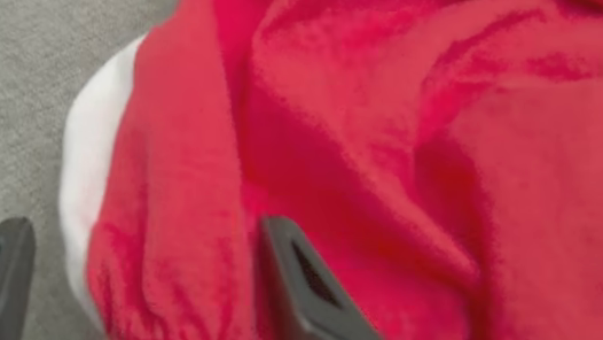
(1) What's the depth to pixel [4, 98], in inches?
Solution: about 5.3 in
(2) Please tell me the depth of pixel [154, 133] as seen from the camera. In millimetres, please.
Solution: about 103 mm
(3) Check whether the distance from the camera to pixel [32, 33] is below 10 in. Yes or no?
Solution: yes
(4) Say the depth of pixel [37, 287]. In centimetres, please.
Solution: about 10.3 cm
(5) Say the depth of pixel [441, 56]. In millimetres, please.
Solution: about 153 mm
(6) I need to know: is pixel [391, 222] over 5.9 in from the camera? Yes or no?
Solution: no
